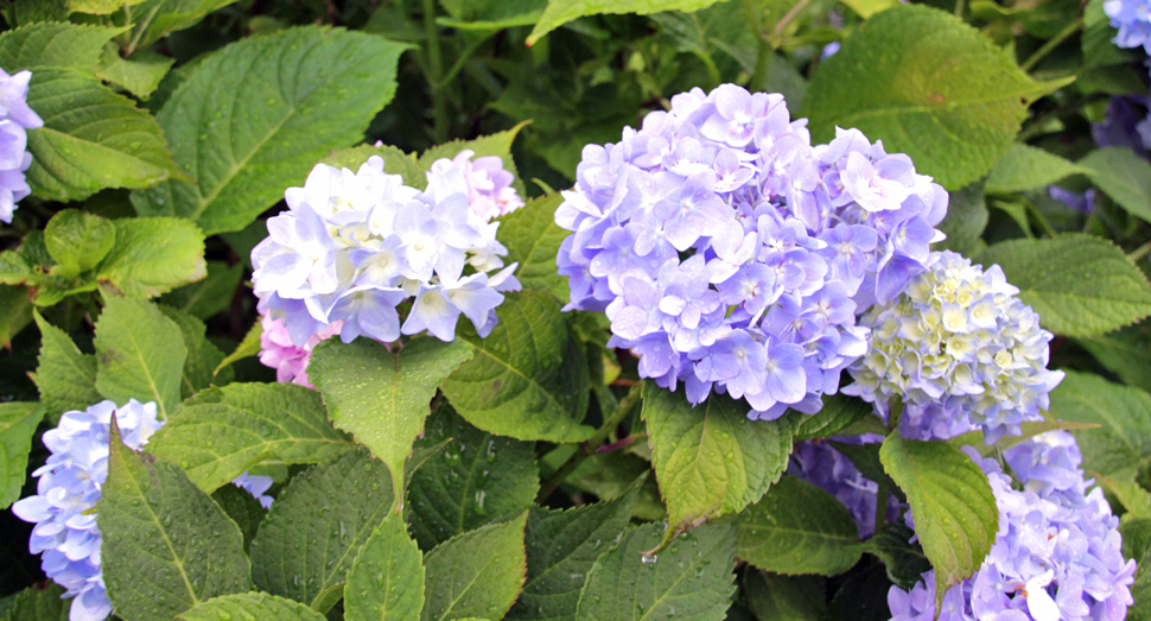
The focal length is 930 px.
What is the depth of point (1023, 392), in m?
0.378
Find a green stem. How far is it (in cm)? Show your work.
Pixel: (590, 444)
Edges: (536, 501), (642, 382)
Size in pixels = √((642 − 536)² + (501 − 382)²) = 159 px
True size ≈ 7.4 cm
Distance from the camera = focal length × true size ÷ size in pixels = 930 × 7.4 ÷ 159 = 43.3 cm
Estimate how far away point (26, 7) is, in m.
0.501
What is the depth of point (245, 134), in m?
0.530
